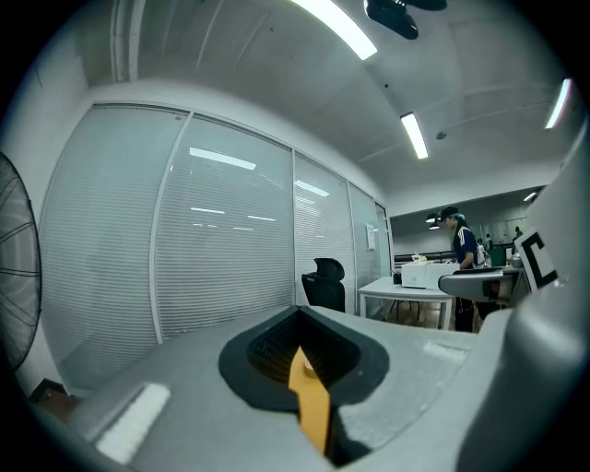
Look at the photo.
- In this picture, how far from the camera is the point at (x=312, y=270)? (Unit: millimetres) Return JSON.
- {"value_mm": 1345}
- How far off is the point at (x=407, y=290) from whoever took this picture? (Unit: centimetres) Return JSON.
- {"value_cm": 113.5}
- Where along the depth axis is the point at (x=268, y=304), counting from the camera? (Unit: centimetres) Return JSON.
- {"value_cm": 103.2}
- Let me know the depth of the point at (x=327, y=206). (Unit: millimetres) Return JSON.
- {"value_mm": 1614}
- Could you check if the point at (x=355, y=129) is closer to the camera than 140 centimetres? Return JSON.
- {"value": false}
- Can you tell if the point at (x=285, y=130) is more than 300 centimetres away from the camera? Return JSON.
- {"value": false}
